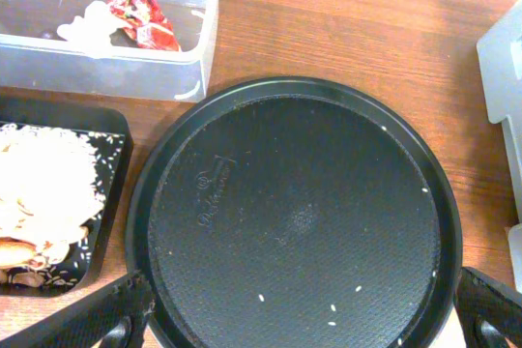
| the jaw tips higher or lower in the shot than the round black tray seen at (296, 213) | lower |
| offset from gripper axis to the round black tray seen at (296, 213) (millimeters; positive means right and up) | [-10, -123] |
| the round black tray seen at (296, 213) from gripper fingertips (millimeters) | 259 |
